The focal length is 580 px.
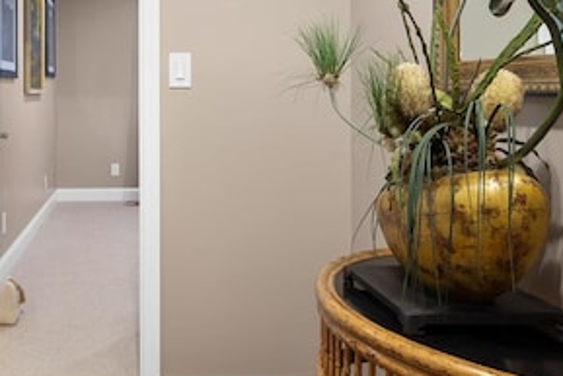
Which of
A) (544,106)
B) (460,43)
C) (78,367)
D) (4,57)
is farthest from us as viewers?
(4,57)

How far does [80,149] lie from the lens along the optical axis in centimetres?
570

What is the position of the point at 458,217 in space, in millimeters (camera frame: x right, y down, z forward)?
(266, 38, 1012)

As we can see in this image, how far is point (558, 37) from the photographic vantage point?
90 centimetres

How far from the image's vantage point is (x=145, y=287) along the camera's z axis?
6.89 ft

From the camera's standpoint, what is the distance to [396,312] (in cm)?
106

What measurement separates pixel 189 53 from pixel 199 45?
0.15ft

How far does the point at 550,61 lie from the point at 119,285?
2.78 metres

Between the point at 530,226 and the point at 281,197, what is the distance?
3.91 feet

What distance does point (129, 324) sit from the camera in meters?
2.87

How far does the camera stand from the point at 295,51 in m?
2.09

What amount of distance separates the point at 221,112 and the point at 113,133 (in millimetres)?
4020

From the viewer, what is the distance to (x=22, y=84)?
3779mm

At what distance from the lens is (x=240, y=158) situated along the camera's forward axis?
211 centimetres

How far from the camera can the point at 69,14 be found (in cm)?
551

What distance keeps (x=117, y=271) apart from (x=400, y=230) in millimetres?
2895

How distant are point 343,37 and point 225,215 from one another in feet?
2.52

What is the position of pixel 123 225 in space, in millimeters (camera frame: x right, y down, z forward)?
(-1356, 321, 4908)

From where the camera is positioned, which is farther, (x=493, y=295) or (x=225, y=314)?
(x=225, y=314)

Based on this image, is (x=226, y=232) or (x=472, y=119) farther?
(x=226, y=232)

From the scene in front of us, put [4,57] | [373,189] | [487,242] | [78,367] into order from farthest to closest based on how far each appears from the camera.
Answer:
[4,57], [78,367], [373,189], [487,242]

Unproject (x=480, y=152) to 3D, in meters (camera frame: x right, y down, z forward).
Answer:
(0.30, -0.06, 0.99)

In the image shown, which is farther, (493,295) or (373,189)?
(373,189)
